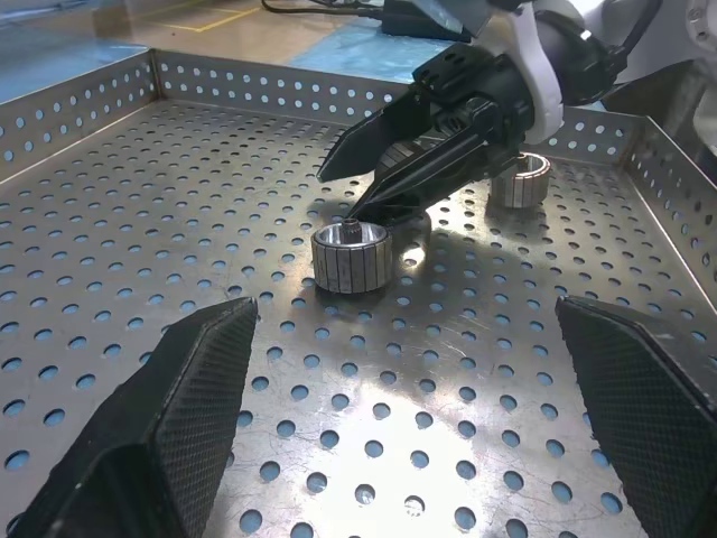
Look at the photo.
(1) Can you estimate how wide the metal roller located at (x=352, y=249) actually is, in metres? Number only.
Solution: 0.035
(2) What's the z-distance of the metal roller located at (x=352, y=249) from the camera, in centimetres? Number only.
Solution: 18.6
